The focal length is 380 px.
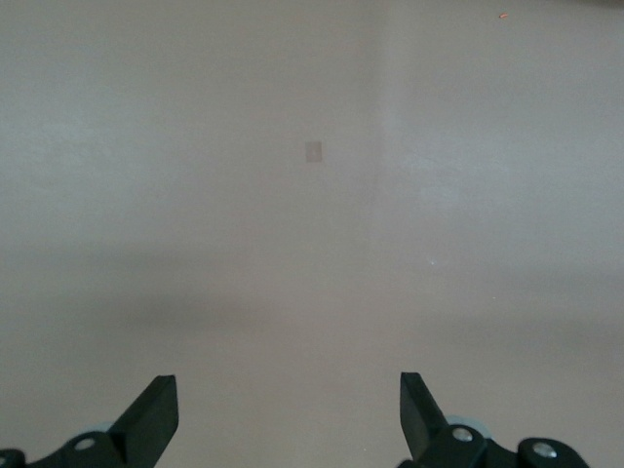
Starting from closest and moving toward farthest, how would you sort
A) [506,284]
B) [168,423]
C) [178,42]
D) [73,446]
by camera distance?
[73,446] < [168,423] < [178,42] < [506,284]

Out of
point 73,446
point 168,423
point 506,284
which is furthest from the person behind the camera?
point 506,284

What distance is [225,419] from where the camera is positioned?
1.926 ft

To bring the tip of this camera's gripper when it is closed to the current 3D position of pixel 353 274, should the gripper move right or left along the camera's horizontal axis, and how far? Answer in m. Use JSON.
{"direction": "right", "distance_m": 0.068}

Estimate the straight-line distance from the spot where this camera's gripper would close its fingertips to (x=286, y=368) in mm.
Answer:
442

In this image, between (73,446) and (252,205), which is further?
(252,205)

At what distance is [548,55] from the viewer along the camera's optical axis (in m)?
0.553

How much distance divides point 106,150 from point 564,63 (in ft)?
2.234

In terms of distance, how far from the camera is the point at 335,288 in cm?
57.4

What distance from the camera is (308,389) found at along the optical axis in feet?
1.930

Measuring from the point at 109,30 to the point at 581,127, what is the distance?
70.1cm

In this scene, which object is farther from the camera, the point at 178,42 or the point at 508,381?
the point at 508,381

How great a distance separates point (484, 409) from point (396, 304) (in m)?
0.229

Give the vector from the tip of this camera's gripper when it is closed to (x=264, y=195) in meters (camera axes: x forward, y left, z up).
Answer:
(0.390, 0.063, 0.125)

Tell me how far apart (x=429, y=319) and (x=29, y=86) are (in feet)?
2.200

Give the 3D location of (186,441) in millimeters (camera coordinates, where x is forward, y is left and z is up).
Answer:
(587, 201, -318)

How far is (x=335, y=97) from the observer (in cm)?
54.5

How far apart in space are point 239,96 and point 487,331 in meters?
0.519

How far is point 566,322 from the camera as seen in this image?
596 millimetres

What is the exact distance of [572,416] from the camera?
0.613 meters

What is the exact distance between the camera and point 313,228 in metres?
0.563

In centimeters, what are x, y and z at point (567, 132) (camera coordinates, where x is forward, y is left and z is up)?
(56.6, -38.2, 16.0)

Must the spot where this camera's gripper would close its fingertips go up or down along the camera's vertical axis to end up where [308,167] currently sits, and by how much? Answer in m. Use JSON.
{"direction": "up", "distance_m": 0.166}

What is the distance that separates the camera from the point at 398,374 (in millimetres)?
592

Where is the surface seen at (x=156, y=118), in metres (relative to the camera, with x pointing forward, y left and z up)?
(0.536, 0.226, 0.171)

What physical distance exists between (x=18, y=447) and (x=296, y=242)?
526mm
